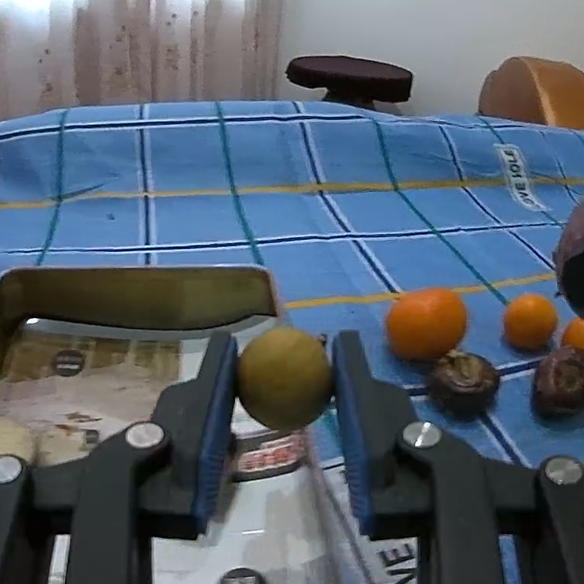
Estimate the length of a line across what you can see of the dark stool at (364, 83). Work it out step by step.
True span ≈ 56.9 cm
Edges: (287, 69), (409, 92)
Span in the image = √((409 − 287)² + (92 − 69)²) = 124 px
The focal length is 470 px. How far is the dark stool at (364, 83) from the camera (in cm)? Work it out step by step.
Distance = focal length × true span / span in the image = 470 × 56.9 / 124 = 215.7 cm
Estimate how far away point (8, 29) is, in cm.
96.7
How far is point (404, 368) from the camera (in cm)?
24.0
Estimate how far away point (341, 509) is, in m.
0.166
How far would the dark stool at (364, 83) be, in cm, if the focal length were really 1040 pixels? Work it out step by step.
Distance = focal length × true span / span in the image = 1040 × 56.9 / 124 = 477.2 cm
